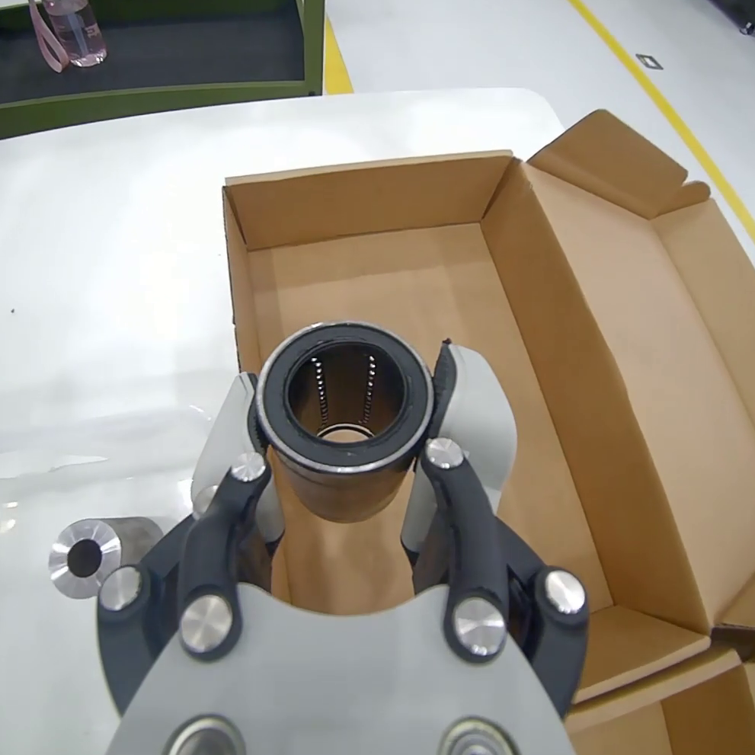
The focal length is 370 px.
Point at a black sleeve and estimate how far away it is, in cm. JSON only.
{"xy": [341, 473], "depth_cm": 9.4}
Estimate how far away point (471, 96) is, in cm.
37.5
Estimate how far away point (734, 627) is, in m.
0.158
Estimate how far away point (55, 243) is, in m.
0.293
